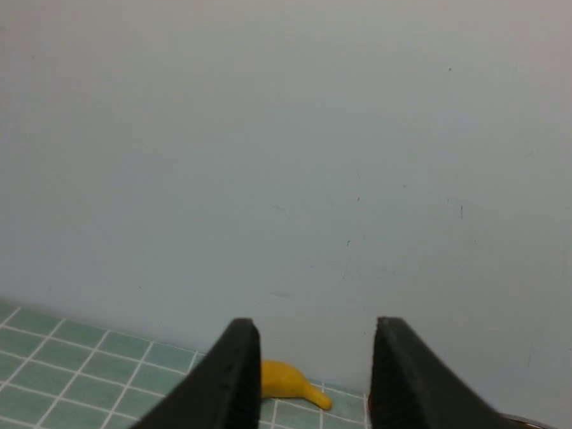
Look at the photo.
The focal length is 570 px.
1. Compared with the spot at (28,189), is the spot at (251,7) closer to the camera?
yes
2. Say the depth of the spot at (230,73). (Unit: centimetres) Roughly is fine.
approximately 53 centimeters
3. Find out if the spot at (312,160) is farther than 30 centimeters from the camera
yes
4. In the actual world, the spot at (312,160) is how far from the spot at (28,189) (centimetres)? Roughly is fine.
approximately 29 centimeters
